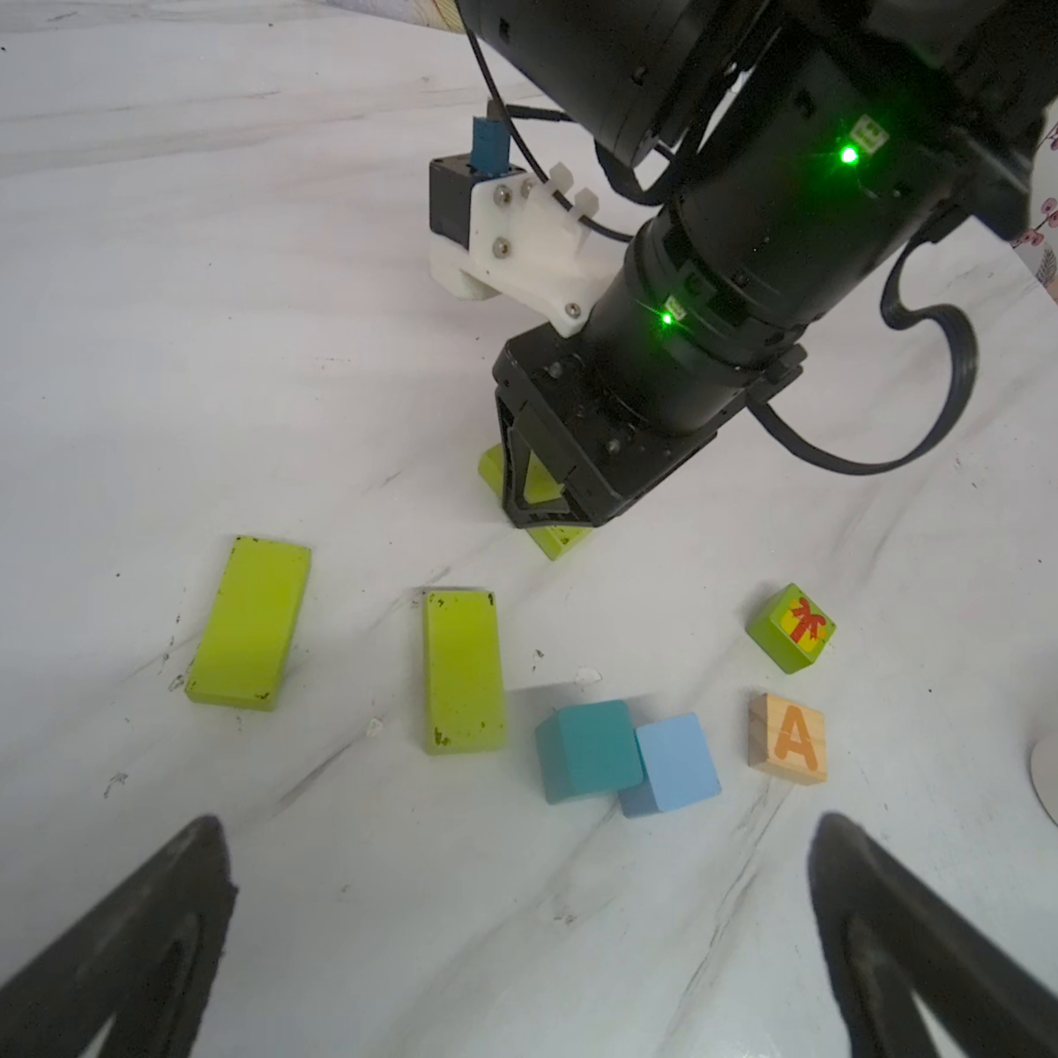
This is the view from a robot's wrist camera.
From the camera's viewpoint, should the teal cube at 585,740 be moved right or left to close the sideways gap to the green cube at 233,674?
a: right
b: left
b
If the arm must approach the green cube at 233,674 from the side without crossing over the teal cube at 585,740 in the image, should it come from the right or left?
a: left
b: right
a
